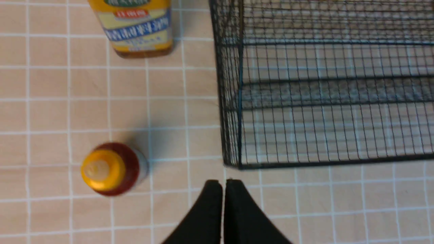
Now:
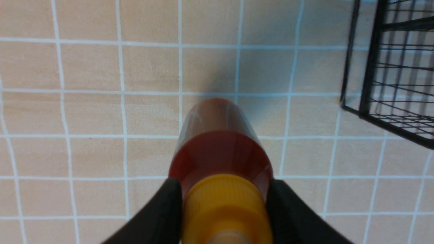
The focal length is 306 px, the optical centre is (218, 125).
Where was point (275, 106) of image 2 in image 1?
[178, 167]
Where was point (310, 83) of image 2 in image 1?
[201, 150]
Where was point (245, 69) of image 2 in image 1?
[155, 143]
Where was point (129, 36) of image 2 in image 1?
[76, 127]
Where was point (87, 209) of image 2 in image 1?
out of view
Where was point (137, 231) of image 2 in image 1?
on the gripper
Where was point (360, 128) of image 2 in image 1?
[241, 179]
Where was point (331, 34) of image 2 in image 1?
[209, 118]
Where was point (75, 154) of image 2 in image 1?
[32, 212]
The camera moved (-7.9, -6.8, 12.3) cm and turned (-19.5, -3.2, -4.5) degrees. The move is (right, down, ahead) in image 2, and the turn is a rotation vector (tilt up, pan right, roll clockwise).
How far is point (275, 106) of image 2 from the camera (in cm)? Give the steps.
Match in image 1: (178, 167)
Lens distortion: small
Corrected for the turn = (178, 167) rotated by (19.5, 3.2, 4.5) degrees = (196, 59)
Disparity in x = 196 - 275 = -79 px
Pixels from centre = 196 - 218 = -22 px
Depth = (focal length × move right - pixels from centre × move ahead) / disparity = (306 × (-7.9) - (-22) × 12.3) / (-79) = (-2417.4 - (-270.6)) / (-79) = -2146.8 / (-79) = 27.2 cm
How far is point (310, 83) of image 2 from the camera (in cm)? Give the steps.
Match in image 1: (201, 150)
Lens distortion: small
Corrected for the turn = (201, 150) rotated by (19.5, 3.2, 4.5) degrees = (220, 43)
Disparity in x = 220 - 310 = -90 px
Pixels from centre = 220 - 218 = 2 px
Depth = (focal length × move right - pixels from centre × move ahead) / disparity = (306 × (-7.9) - 2 × 12.3) / (-90) = (-2417.4 - 24.6) / (-90) = -2442 / (-90) = 27.1 cm
